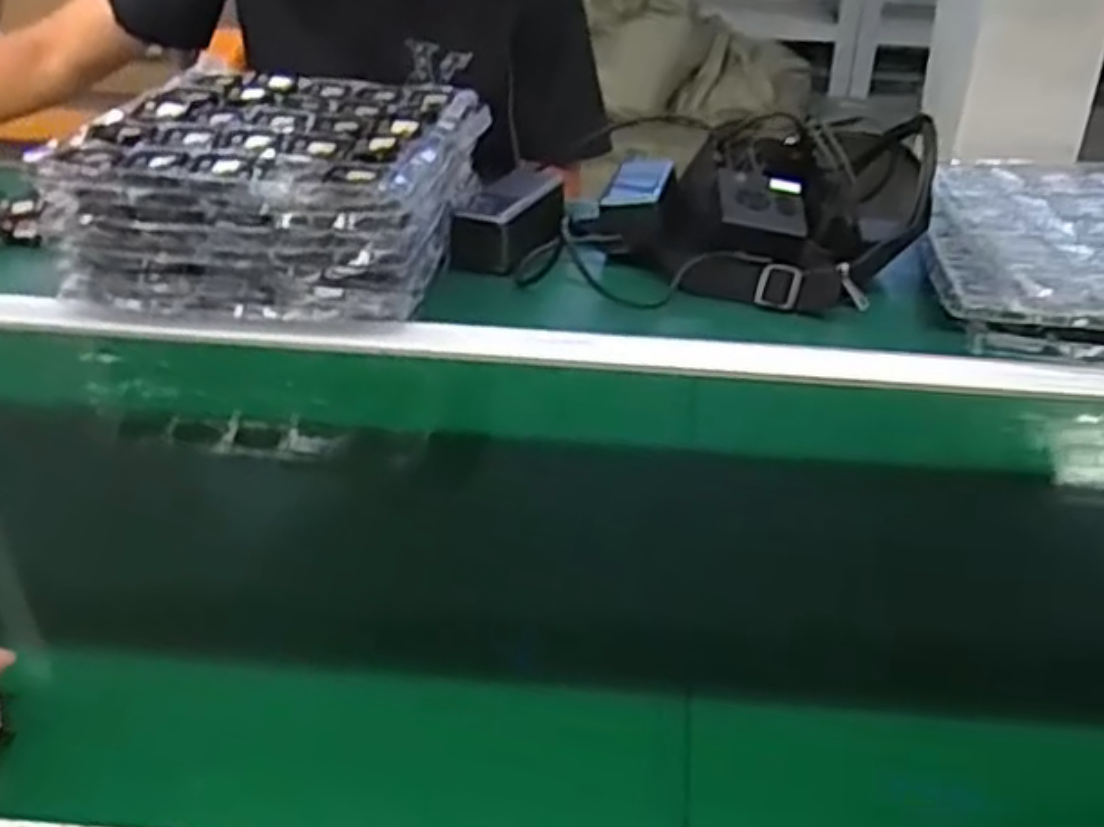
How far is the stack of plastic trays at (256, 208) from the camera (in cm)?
86.2
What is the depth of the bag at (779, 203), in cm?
91.8
